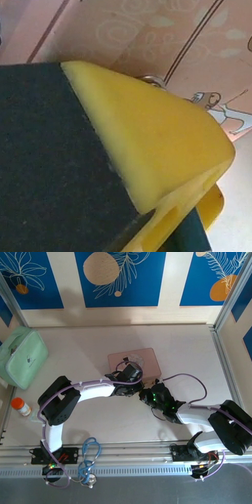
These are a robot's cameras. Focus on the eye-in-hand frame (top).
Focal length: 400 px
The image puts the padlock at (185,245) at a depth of 9 cm.
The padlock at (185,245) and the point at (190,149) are 2 cm apart.
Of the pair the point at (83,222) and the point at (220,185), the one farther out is the point at (220,185).
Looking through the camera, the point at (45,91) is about 7 cm away.
